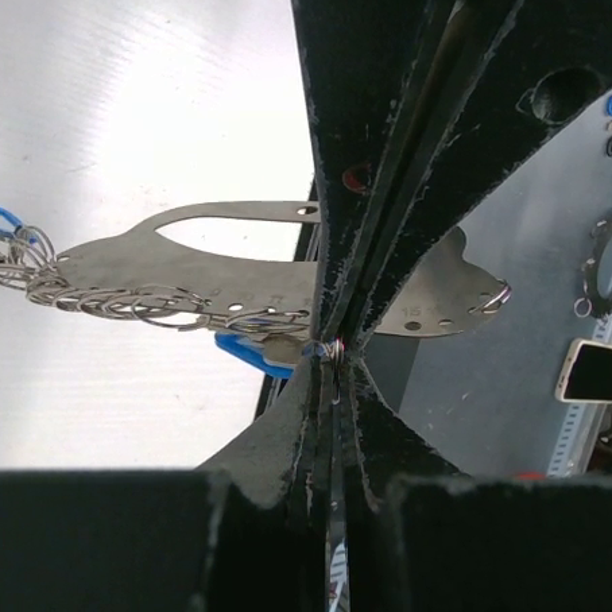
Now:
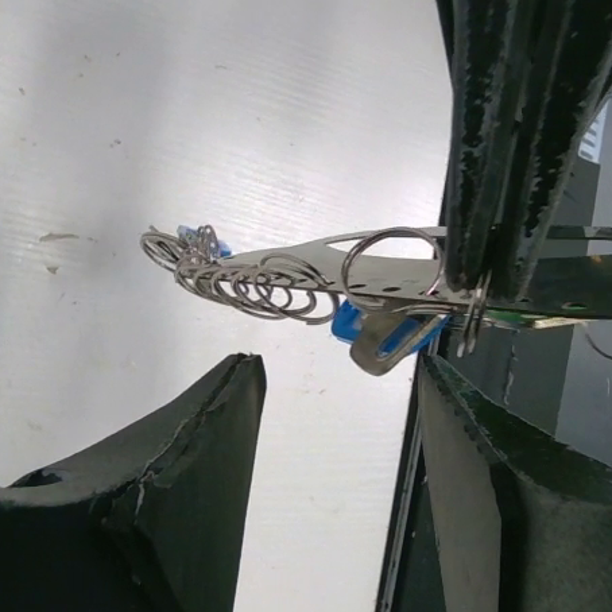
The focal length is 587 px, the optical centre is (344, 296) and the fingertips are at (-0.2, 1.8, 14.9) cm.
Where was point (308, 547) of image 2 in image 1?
[172, 441]
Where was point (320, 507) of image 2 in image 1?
[185, 404]
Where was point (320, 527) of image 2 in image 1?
[185, 423]
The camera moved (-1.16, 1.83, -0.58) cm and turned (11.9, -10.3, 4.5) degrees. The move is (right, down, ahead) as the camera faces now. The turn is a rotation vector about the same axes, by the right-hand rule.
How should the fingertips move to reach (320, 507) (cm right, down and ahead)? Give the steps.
Same point in image 1: (185, 404)
Lens distortion: small
Corrected for the turn = (185, 404) rotated by (-11.9, 10.3, -4.5) degrees = (302, 540)
Shift in y = 540 - 507 = 33 px
Pixels from centre = 540 - 296 = 244 px
Depth = (focal length * move down - pixels from centre * move ahead) / shift = (587 * 1.83 - 244 * (-0.58)) / 33 = (1074.21 - (-141.52)) / 33 = 1215.73 / 33 = 36.8 cm
Right of the camera = (x - centre x) * depth / focal length = (320 - 344) * 36.8 / 587 = -1.5 cm
Down from the camera = (y - centre y) * depth / focal length = (507 - 296) * 36.8 / 587 = 13.2 cm
Offset = (right, down, depth) - fingertips = (-1.5, 13.2, 36.8) - (-0.2, 1.8, 14.9) = (-1.3, 11.4, 21.9) cm
Between the fingers? no
